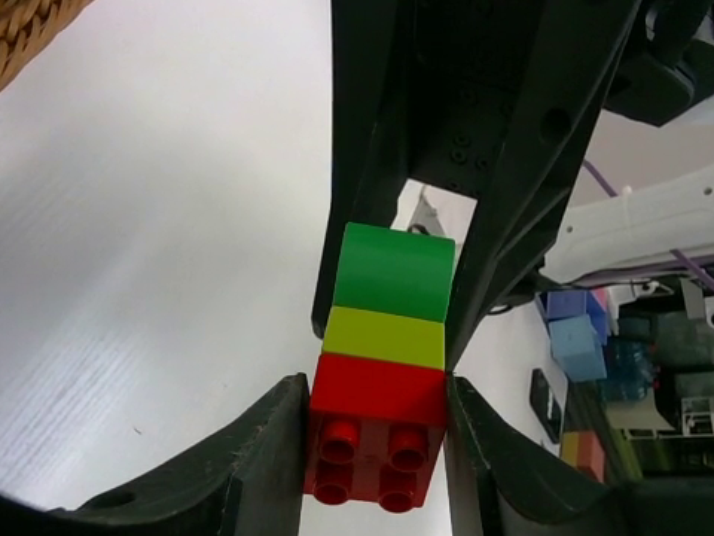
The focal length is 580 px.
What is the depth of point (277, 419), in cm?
11.3
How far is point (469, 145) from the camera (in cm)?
20.6
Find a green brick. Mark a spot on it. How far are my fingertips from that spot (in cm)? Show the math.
Where the fingertips would meet: pixel (374, 389), depth ≈ 14.9 cm
Green brick: pixel (393, 271), depth ≈ 16.2 cm
Forward = object depth - fingertip depth = 16.2 - 14.9 = 1.3 cm
Right of the fingertips ≈ 0.5 cm
Down from the fingertips ≈ -3.1 cm
Distance = sqrt(forward^2 + right^2 + down^2) = sqrt(1.3^2 + 0.5^2 + (-3.1)^2) = 3.4 cm
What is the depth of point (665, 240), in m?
0.490
